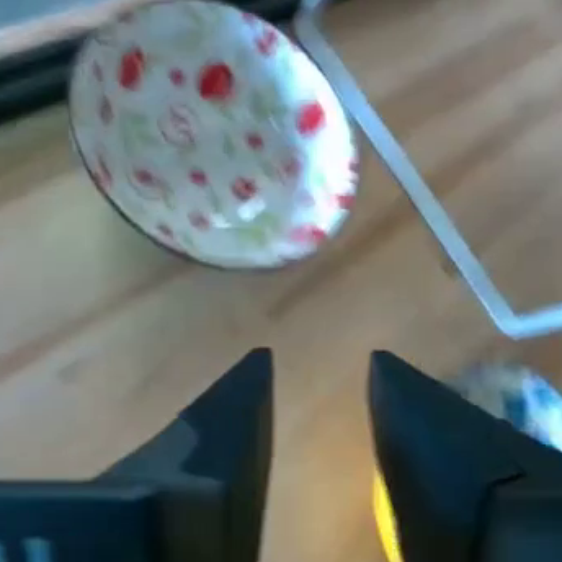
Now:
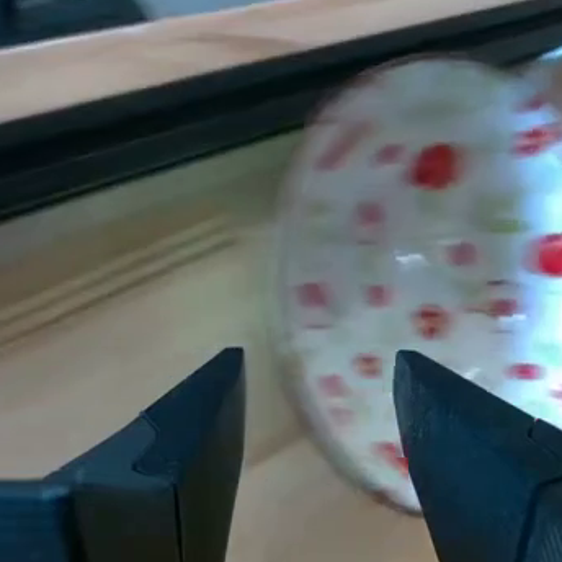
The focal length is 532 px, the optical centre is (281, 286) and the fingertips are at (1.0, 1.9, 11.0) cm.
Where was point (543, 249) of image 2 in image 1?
[299, 118]
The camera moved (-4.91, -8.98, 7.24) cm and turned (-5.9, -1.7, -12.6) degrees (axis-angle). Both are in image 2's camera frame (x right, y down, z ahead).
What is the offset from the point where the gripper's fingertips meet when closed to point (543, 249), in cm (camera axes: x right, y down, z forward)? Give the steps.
Same point in image 1: (299, 118)
Lens distortion: small
Corrected for the turn = (299, 118) rotated by (5.9, 1.7, 12.6) degrees = (360, 66)
Parallax in x = 360 - 543 = -183 px
Pixels from centre = 360 - 281 = 79 px
Depth = (focal length · move right - pixels from centre · move ahead) / parallax = (532 · (-4.91) - 79 · 7.24) / (-183) = (-2612.12 - 571.96) / (-183) = -3184.08 / (-183) = 17.4 cm
Right of the camera = (x - centre x) · depth / focal length = (543 - 281) · 17.4 / 532 = 8.6 cm
Down from the camera = (y - centre y) · depth / focal length = (249 - 286) · 17.4 / 532 = -1.2 cm
Offset = (right, down, depth) - fingertips = (8.6, -1.2, 17.4) - (1.0, 1.9, 11.0) = (7.6, -3.1, 6.4) cm
Would closing now pinch that exact spot? no
